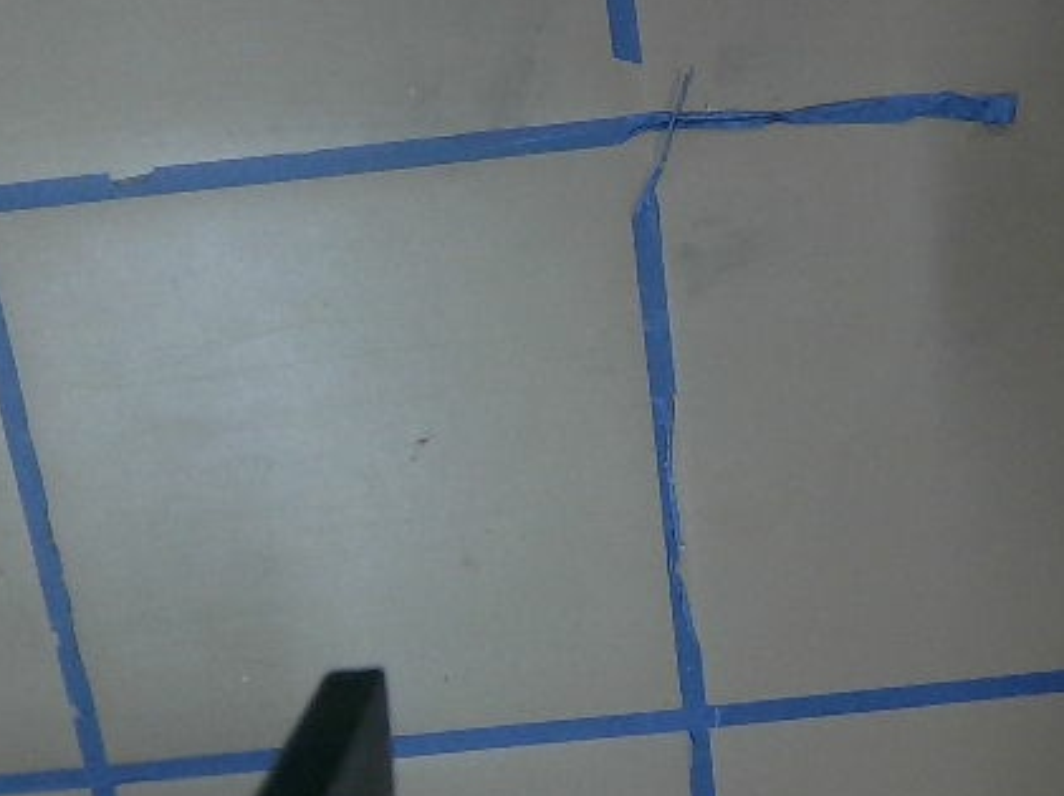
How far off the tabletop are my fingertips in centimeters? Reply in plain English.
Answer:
The tips are 27.1 cm up.
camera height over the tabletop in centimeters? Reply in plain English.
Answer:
It's 41.8 cm up.
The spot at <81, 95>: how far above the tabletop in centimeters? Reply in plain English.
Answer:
Its height is 0.0 cm.
